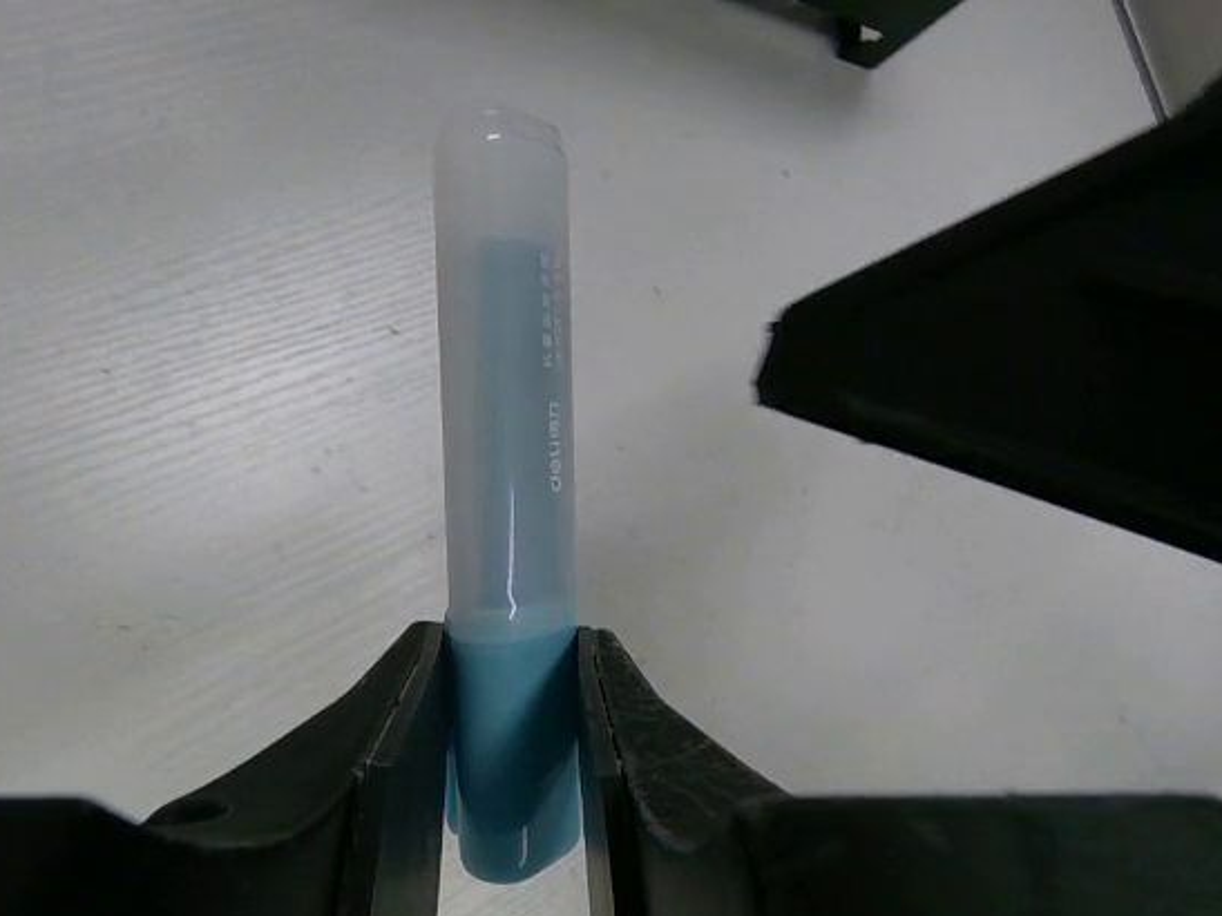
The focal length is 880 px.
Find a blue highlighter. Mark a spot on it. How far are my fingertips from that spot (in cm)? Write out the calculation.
Where the fingertips would meet: at (514, 644), depth ≈ 14.9 cm
Blue highlighter: at (501, 166), depth ≈ 12.3 cm
Ahead = object depth − fingertip depth = 12.3 − 14.9 = -2.6 cm
Right of the fingertips ≈ -0.1 cm
Down from the fingertips ≈ -7.0 cm
Total distance = √(ahead² + right² + down²) = √((-2.6)² + (-0.1)² + (-7.0)²) = 7.5 cm
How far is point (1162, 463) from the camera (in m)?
0.09
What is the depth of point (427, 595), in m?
0.26
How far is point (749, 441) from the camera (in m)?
0.32
